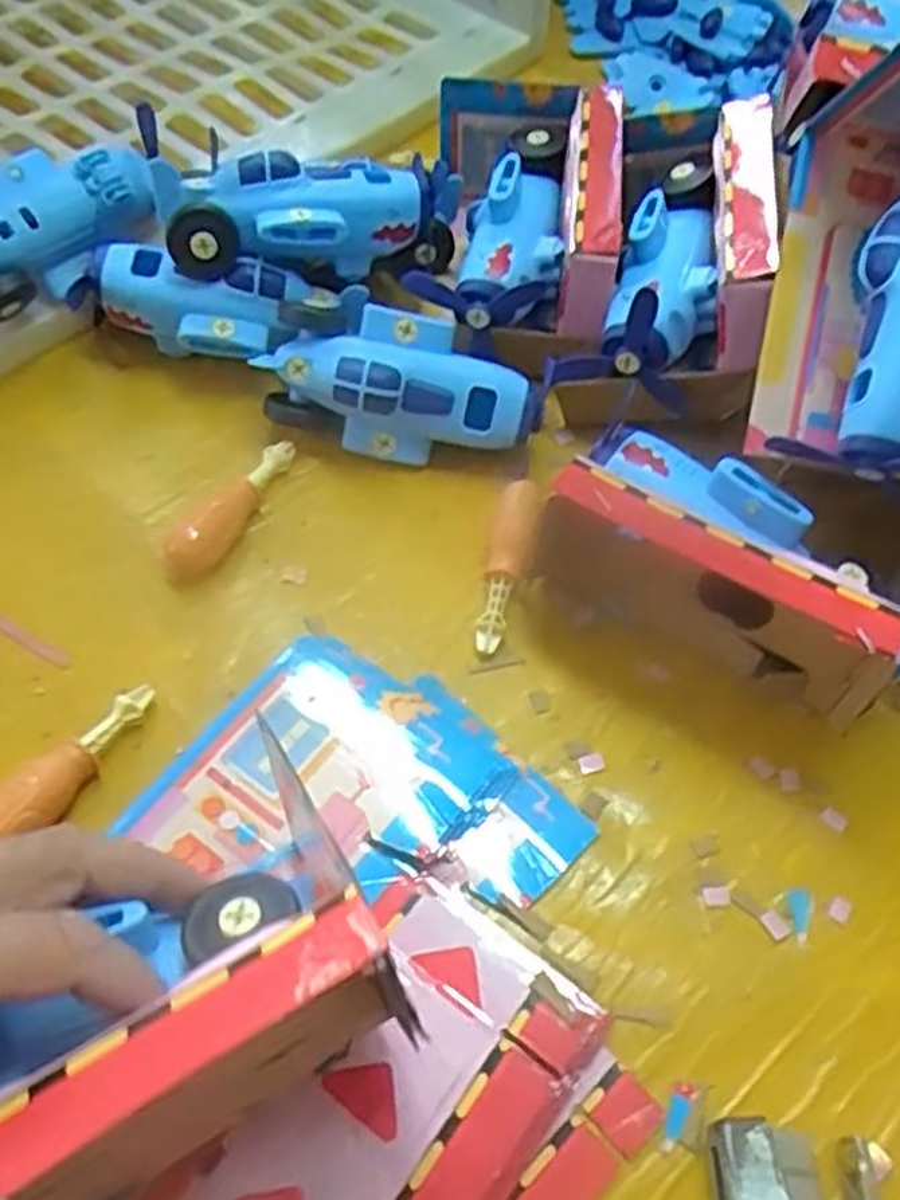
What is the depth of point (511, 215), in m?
0.52
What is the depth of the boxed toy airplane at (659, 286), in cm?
52.2
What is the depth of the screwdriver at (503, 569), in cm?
47.3
